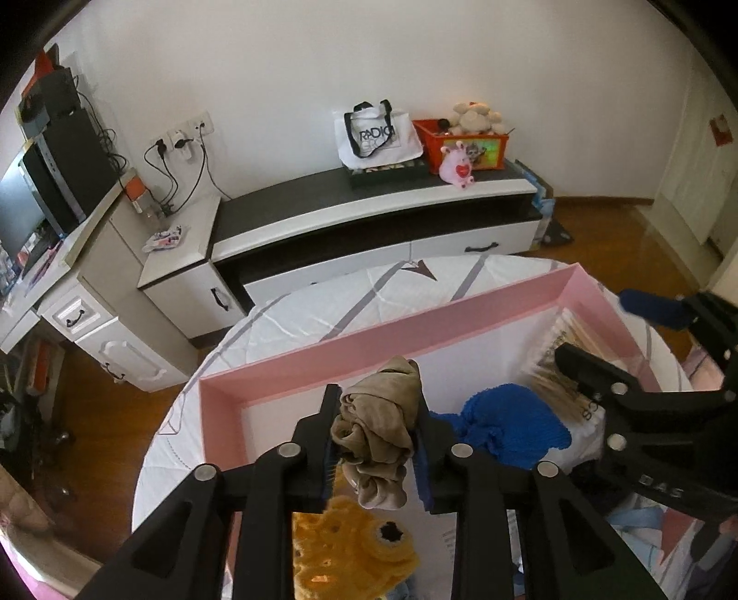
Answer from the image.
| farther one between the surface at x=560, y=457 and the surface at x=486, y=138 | The surface at x=486, y=138 |
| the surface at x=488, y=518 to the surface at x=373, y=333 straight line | 0.179 metres |
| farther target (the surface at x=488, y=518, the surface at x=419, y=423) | The surface at x=419, y=423 |
